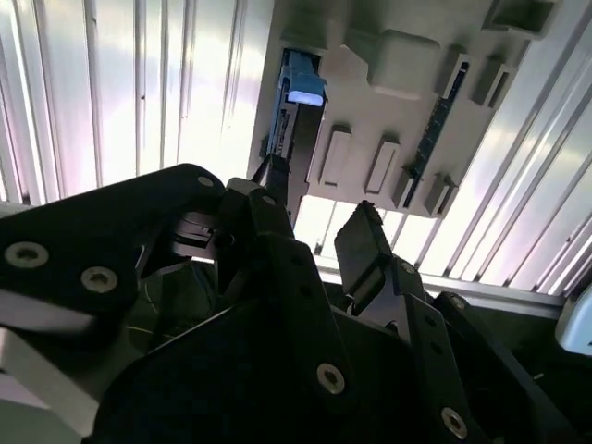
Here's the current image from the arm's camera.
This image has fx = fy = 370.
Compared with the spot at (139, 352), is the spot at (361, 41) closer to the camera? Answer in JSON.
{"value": false}
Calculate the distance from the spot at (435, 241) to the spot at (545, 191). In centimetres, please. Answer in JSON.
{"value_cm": 12.3}
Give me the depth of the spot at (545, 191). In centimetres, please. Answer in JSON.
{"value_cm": 38.3}
